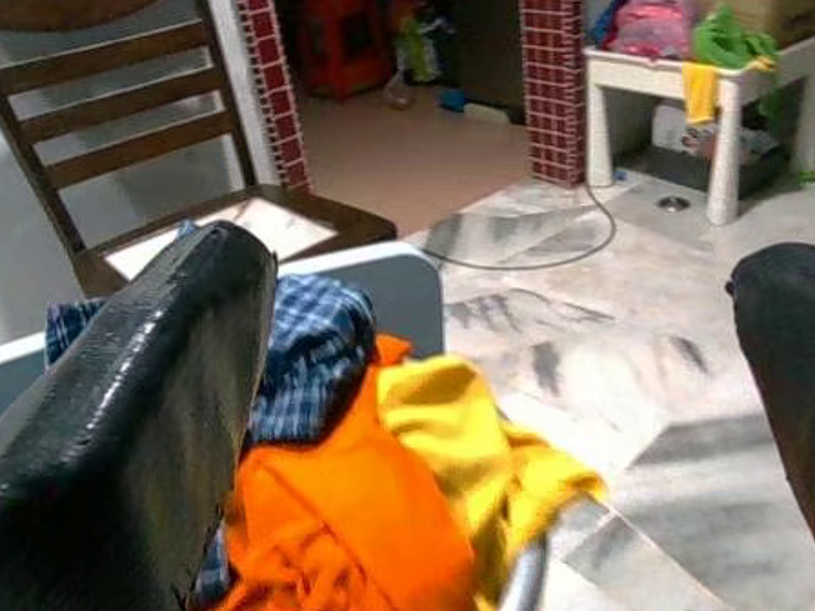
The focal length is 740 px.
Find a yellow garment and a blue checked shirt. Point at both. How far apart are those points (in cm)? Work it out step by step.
Yellow garment: pixel (504, 477), depth ≈ 43.8 cm
Blue checked shirt: pixel (322, 317), depth ≈ 46.5 cm
Offset in the image plane ≈ 14.7 cm
Depth offset = 46.5 − 43.8 = 2.7 cm
Distance = √(offset in the image plane² + depth offset²) = √(14.7² + 2.7²) = 14.9 cm
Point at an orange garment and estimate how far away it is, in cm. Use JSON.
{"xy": [350, 553], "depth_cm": 38.4}
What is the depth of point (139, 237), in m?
1.20
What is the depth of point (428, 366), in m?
0.48
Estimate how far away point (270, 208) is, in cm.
123.6
